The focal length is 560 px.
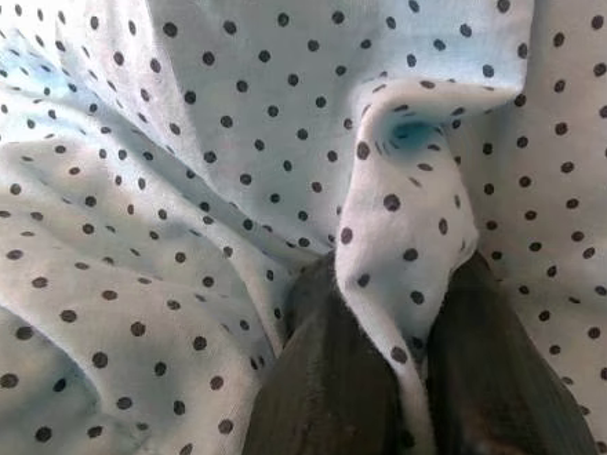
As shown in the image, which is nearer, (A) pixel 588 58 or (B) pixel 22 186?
(A) pixel 588 58

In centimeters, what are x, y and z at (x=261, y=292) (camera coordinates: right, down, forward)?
(-0.6, 1.0, 8.8)

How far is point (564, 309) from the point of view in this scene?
0.292ft

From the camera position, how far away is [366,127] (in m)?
0.066

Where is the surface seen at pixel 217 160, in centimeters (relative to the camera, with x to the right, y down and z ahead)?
(-1.3, -1.0, 8.8)

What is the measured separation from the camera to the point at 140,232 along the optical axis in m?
0.096

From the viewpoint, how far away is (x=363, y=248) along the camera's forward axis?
0.204 feet

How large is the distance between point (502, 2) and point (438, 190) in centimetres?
2.6

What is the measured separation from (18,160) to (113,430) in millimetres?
56

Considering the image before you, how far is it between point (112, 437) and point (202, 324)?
0.061ft

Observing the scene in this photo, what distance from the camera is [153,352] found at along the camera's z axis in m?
0.078

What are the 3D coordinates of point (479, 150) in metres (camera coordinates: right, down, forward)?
(0.027, -0.012, 0.084)

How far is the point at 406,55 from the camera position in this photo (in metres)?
0.078

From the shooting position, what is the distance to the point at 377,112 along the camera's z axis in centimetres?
6.7

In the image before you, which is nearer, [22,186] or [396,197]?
[396,197]

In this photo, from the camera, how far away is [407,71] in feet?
0.259

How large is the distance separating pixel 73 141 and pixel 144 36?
1.34 inches

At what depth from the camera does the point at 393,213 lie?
64mm
